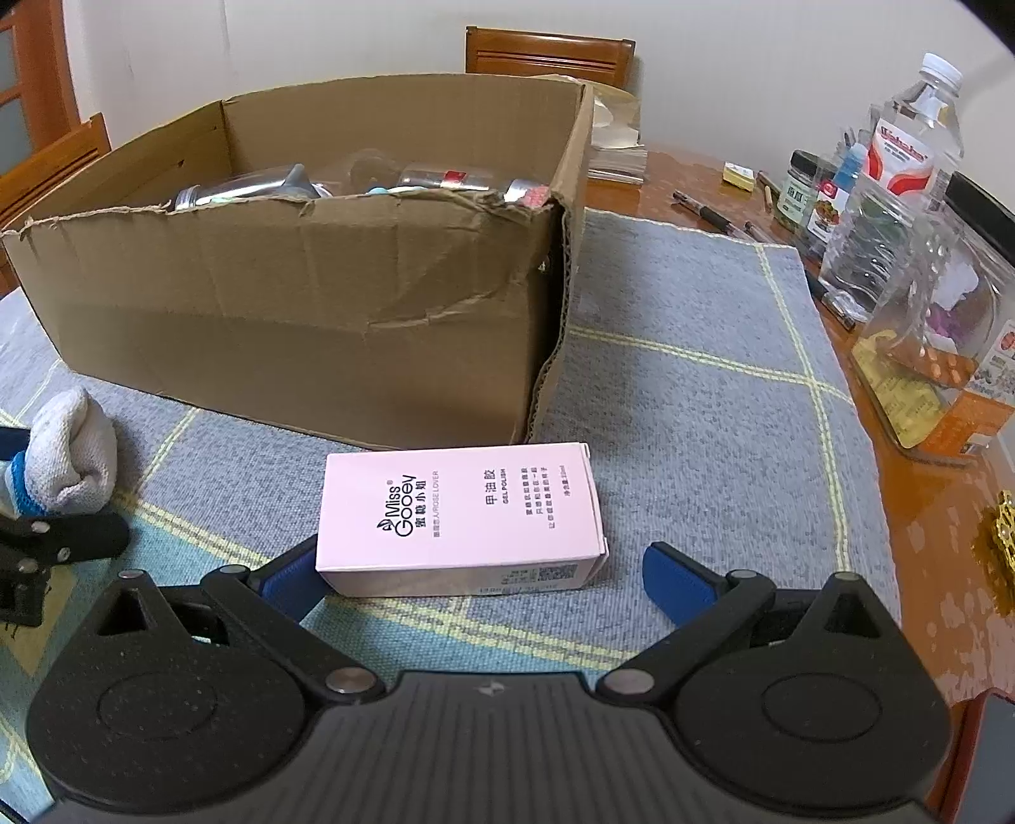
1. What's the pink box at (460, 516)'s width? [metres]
0.044 m
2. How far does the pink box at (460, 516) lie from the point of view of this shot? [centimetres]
12.9 cm
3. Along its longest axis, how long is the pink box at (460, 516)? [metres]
0.079 m
